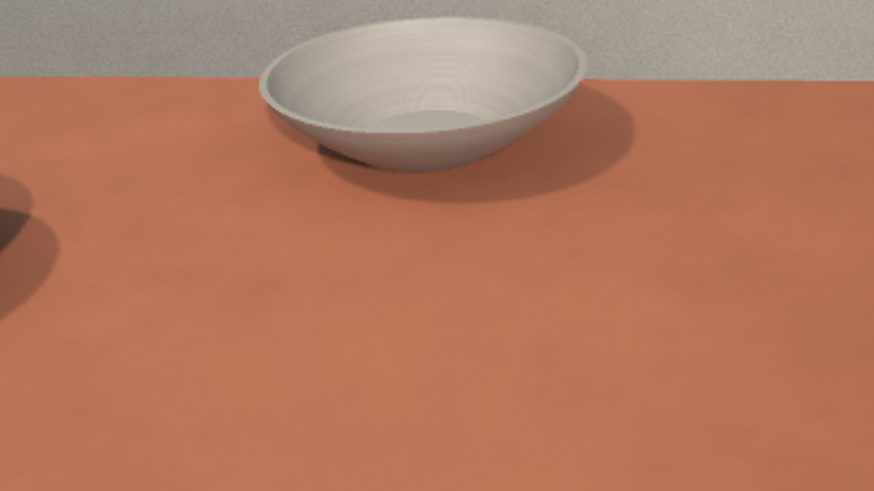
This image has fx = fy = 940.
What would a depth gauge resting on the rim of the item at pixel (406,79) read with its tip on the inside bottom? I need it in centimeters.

4

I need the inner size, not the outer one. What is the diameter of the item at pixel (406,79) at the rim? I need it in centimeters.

14

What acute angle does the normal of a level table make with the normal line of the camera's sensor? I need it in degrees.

59

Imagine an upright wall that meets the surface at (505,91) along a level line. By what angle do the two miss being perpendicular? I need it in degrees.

38

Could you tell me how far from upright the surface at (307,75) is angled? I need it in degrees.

42

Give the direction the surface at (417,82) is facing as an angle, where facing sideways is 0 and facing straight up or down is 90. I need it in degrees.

52

